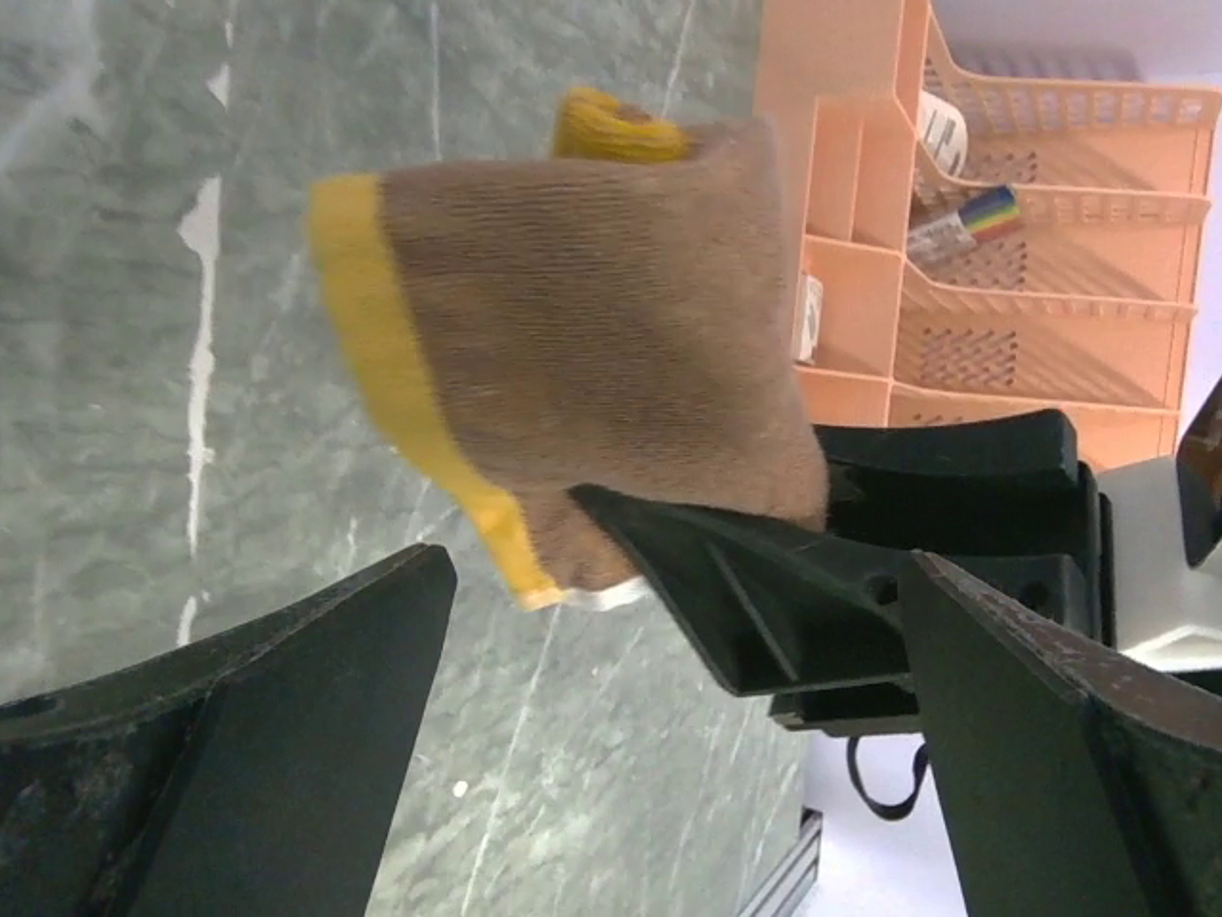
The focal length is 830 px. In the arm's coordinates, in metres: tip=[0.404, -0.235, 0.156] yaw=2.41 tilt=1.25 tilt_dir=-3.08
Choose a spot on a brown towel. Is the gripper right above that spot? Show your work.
Brown towel: at (556, 295)
Going straight down, the gripper lands at: (163, 490)
Gap right in the picture ≈ 0.007 m
Gap up in the picture ≈ 0.048 m
Picture right, in the arm's axes = (cos(yaw), sin(yaw)) = (cos(2.41), sin(2.41)) = (-0.744, 0.668)
Picture up, in the arm's axes = (-sin(yaw), cos(yaw)) = (-0.668, -0.744)
Move = gap right * picture right + gap up * picture up = 0.007 * (-0.744, 0.668) + 0.048 * (-0.668, -0.744) = (-0.037, -0.031) m
New position = tip + move = (0.404, -0.235) + (-0.037, -0.031) = (0.367, -0.266) m
Distance to move = sqrt((-0.037)^2 + (-0.031)^2) = 0.048 m
Lined up (within 0.02 m)? 0.048 >= 0.02, so no
